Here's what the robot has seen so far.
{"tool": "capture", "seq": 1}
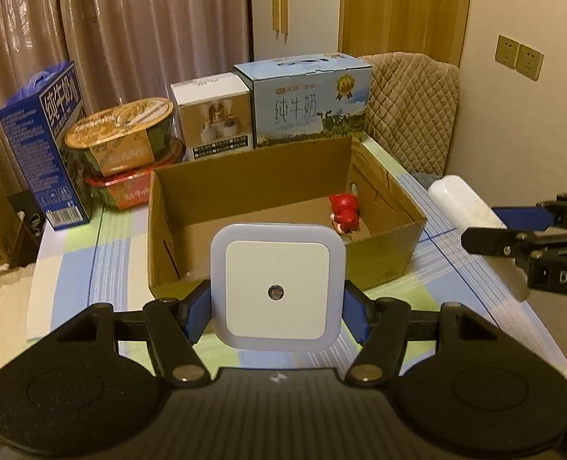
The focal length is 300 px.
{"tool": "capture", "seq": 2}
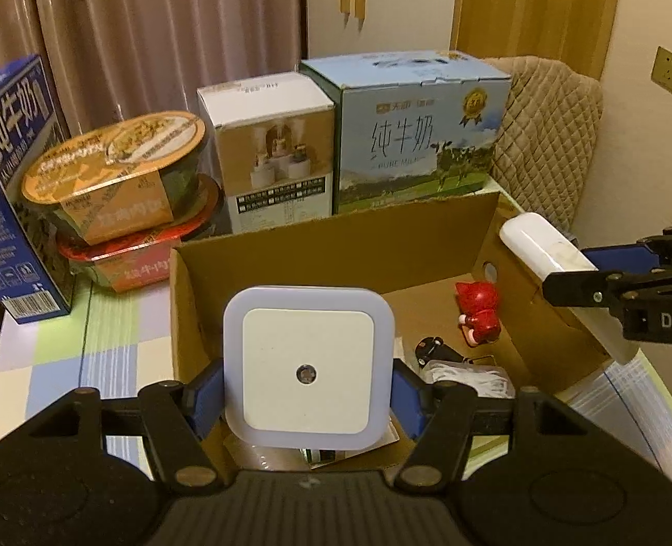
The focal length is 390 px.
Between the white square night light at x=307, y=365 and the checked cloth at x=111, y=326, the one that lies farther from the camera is the checked cloth.
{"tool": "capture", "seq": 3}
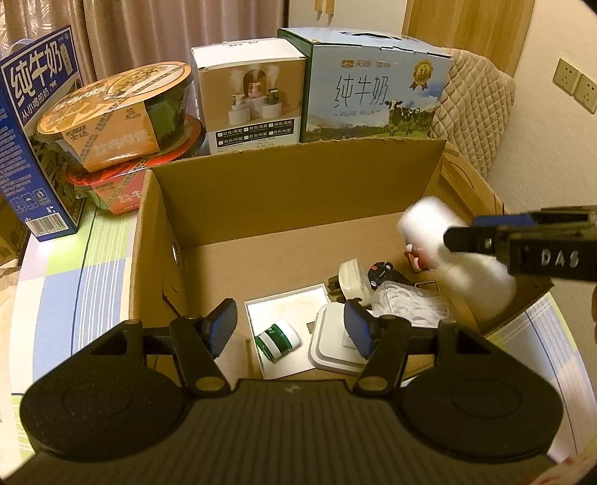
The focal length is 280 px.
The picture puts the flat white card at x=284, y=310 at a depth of 11 inches.
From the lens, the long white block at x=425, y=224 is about 8 inches away.
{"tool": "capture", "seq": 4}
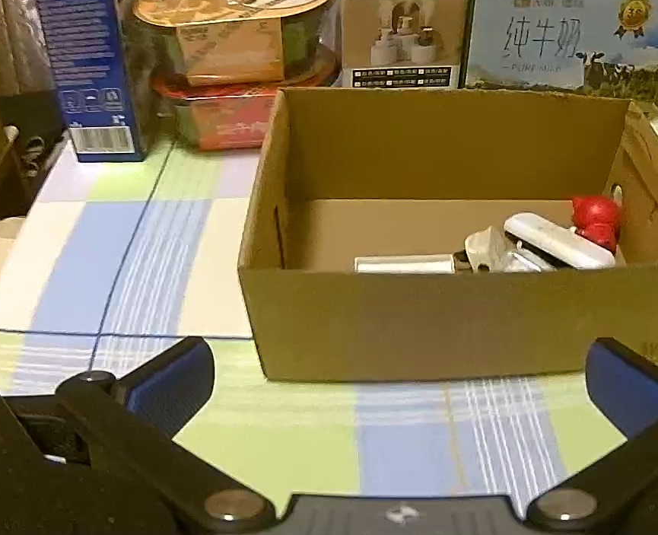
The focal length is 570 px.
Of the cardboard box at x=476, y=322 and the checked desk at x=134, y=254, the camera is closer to the cardboard box.
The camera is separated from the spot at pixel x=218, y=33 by 19 inches.
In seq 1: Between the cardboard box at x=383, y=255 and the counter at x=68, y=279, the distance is 20 inches.
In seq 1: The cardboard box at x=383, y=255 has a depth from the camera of 14 inches.
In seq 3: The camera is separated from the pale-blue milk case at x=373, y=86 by 14 inches.
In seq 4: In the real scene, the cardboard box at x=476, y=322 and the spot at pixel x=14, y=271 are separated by 17 inches, point to point.
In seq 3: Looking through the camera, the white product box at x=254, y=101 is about 12 inches away.
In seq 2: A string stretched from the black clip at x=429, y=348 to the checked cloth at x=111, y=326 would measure 14 inches.
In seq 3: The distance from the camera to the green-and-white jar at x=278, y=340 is 9 inches.
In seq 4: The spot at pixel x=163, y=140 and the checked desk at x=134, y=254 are 7 inches apart.
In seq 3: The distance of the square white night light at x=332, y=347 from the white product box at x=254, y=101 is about 11 inches.
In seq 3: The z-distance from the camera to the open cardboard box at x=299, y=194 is 12 inches.
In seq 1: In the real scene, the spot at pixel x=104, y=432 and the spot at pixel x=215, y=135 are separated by 21 inches, point to point.
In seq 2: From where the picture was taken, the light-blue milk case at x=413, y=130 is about 17 inches away.
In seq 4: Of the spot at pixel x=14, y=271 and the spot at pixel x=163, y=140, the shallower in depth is the spot at pixel x=14, y=271.
